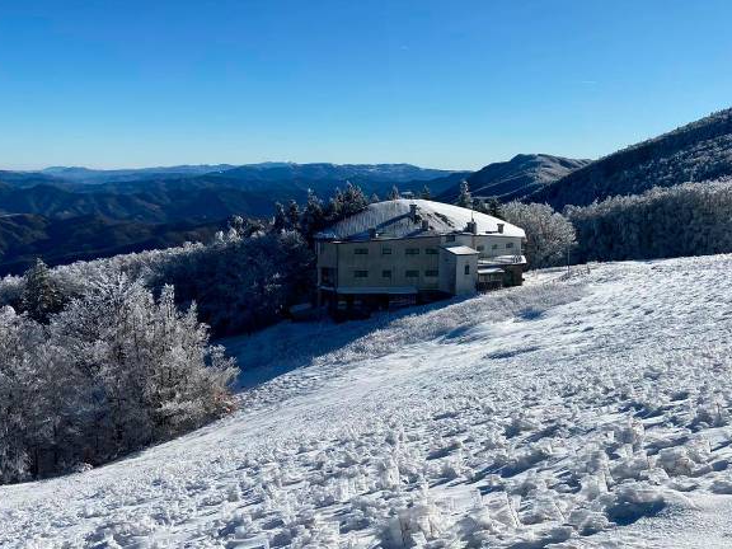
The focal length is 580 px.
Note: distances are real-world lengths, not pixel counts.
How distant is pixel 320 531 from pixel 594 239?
75.8 metres

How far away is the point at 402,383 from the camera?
86.4 ft

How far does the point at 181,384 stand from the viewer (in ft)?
96.4

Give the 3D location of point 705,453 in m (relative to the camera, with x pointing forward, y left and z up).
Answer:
(8.02, -4.81, -2.53)

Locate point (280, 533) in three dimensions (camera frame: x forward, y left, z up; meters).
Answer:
(8.87, 1.30, -3.93)

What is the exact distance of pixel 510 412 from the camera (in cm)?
1426

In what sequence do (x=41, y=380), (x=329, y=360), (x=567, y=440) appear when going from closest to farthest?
1. (x=567, y=440)
2. (x=41, y=380)
3. (x=329, y=360)

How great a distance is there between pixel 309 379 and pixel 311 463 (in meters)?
21.2

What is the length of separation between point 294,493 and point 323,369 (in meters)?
25.7

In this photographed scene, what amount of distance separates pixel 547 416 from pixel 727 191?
6708 cm

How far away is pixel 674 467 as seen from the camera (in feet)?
25.4

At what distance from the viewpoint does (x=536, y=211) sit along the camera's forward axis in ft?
235

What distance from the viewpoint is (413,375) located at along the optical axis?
2798 centimetres

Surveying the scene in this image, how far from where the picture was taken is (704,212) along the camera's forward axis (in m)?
67.2

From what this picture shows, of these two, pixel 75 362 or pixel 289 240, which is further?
pixel 289 240

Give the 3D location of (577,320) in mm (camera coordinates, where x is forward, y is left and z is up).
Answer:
(31775, -11757, -2578)

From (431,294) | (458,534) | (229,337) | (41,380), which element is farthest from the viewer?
(229,337)

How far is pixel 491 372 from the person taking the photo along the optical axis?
22.7 metres

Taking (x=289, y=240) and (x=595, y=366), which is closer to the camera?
(x=595, y=366)

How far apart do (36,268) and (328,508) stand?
70.2 metres

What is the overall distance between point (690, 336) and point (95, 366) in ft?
86.9

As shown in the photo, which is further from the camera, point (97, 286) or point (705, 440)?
point (97, 286)

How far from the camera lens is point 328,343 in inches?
1766
